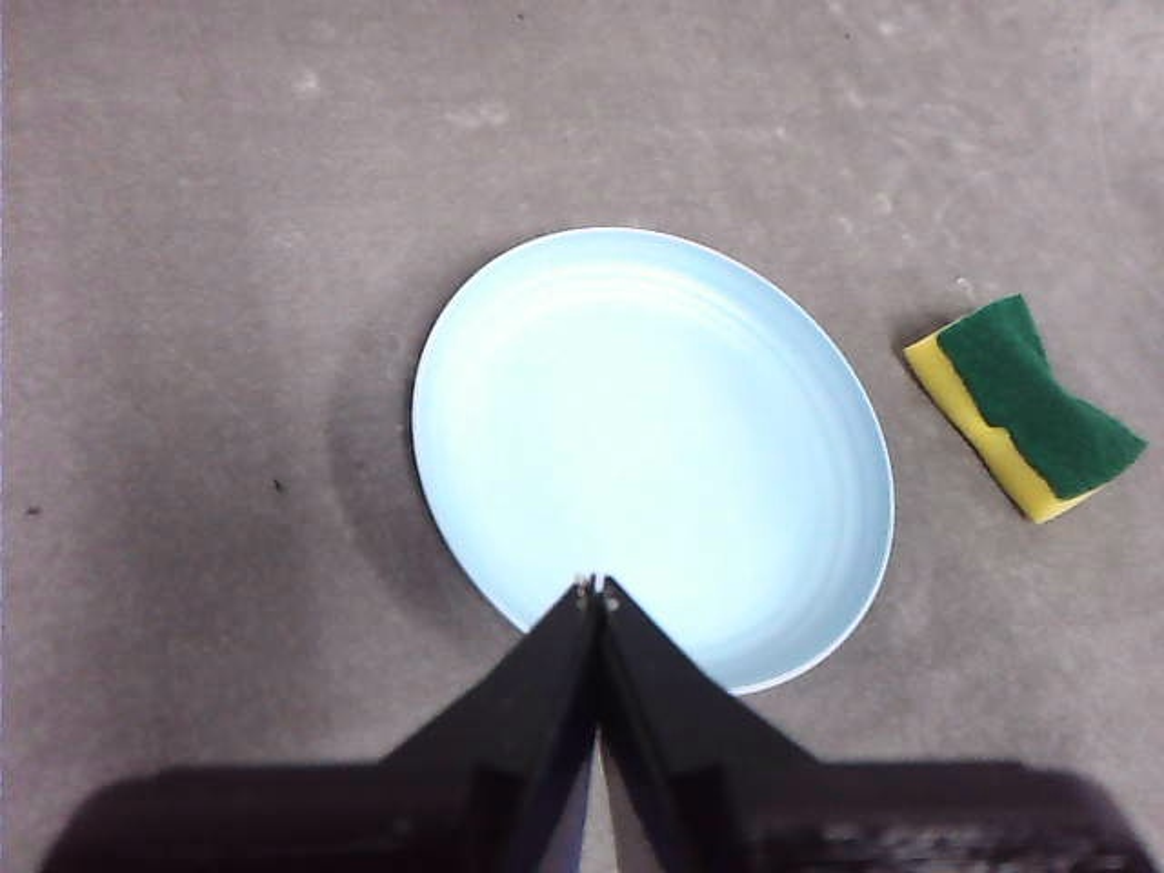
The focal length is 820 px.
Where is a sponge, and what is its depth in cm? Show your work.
Location: (1048, 446)
Endpoints: (960, 320), (1094, 492)
Span in pixels = sqrt((1094 - 960)^2 + (492 - 320)^2) = 218 px
True span ≈ 10.0 cm
Distance from the camera = focal length * true span / span in pixels = 820 * 10.0 / 218 = 37.6 cm
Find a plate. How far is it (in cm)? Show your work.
Location: (637, 417)
Endpoints: (416, 379), (892, 520)
Span in pixels = sqrt((892 - 416)^2 + (520 - 379)^2) = 496 px
True span ≈ 20.5 cm
Distance from the camera = focal length * true span / span in pixels = 820 * 20.5 / 496 = 33.9 cm
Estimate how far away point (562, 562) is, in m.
0.307
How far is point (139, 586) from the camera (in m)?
0.261
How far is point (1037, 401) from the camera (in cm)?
39.0
